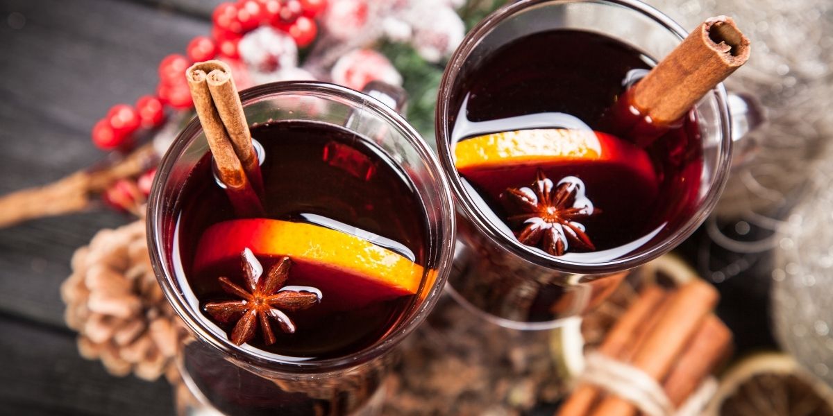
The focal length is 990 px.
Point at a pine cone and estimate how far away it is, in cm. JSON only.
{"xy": [122, 307], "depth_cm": 31.0}
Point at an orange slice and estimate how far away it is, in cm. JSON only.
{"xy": [312, 259], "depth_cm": 25.4}
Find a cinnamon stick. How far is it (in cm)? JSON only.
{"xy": [222, 137], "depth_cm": 23.7}
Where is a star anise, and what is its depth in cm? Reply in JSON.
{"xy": [259, 300], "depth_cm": 25.2}
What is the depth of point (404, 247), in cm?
26.4
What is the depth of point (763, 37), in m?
0.340
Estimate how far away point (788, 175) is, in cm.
37.7
